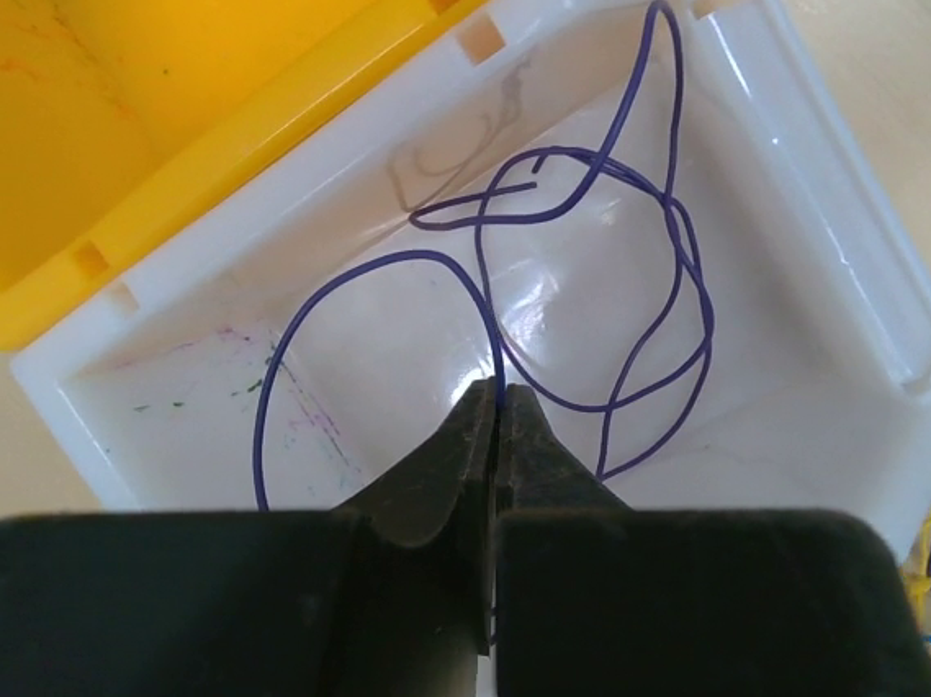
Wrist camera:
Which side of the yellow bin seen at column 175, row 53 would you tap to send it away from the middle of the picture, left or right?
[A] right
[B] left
[A]
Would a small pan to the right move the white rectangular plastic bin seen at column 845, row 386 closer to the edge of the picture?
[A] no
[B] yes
[A]
